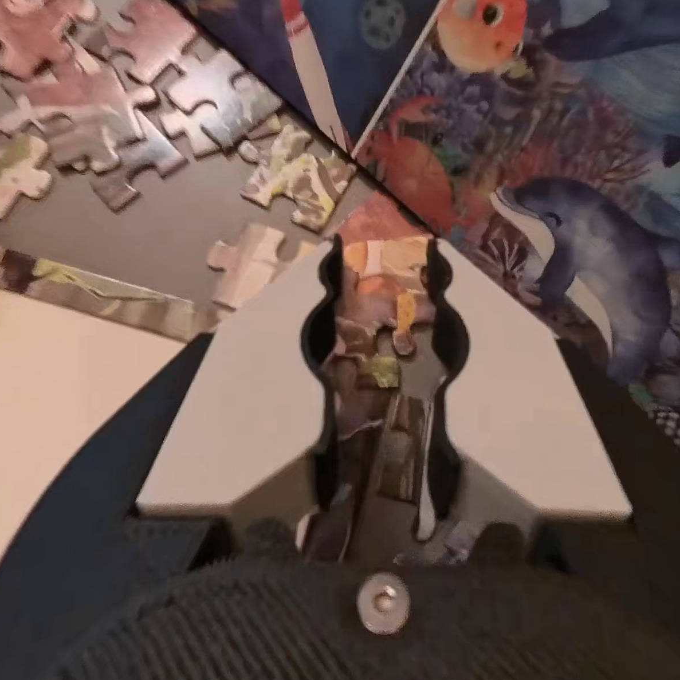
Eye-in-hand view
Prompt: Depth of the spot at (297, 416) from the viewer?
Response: Estimated at 0.079 m.

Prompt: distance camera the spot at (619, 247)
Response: The camera is 0.127 m from the spot at (619, 247).

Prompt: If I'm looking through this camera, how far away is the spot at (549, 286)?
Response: About 0.145 m from the camera.

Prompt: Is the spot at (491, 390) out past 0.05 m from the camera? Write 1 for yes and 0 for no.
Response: 1

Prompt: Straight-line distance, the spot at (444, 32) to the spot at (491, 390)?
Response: approx 0.112 m

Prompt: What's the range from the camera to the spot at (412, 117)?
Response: Its depth is about 0.144 m.

